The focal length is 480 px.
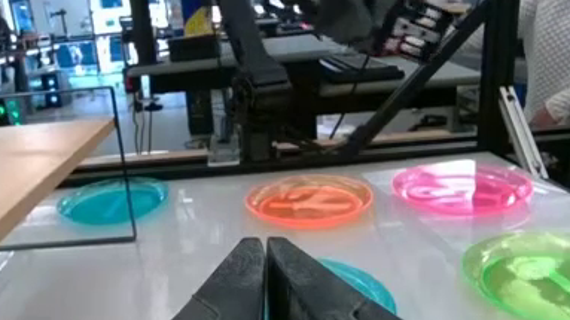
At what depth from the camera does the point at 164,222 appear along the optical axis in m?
0.58

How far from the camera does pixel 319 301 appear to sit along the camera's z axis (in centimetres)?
7.4

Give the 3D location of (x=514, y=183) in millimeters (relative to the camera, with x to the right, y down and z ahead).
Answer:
(282, 31, 641)

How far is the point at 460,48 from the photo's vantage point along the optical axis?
2.424ft

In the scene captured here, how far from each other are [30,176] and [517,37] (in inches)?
26.96

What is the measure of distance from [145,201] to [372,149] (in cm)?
37.0

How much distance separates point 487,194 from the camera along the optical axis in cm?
61.9

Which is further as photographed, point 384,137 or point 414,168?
point 384,137

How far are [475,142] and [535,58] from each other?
2.009 ft

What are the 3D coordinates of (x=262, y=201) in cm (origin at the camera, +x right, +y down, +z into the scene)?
(-3.1, 5.4, 61.8)

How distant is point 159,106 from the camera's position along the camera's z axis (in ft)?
3.71

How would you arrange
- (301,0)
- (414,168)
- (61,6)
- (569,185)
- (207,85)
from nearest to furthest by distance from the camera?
(301,0), (414,168), (569,185), (207,85), (61,6)

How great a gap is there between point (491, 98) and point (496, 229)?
29.6cm

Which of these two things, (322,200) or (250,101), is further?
(250,101)

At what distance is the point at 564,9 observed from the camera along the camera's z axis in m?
1.22

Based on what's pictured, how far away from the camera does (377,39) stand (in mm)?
495

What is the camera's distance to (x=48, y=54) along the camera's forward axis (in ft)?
12.87

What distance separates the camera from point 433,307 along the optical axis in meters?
0.40

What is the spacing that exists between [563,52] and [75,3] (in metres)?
3.91

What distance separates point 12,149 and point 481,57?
0.67 metres

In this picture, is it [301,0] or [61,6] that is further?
[61,6]

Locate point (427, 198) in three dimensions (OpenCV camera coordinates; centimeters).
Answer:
(17.0, 4.8, 61.0)

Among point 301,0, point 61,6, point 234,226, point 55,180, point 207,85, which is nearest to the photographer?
point 55,180
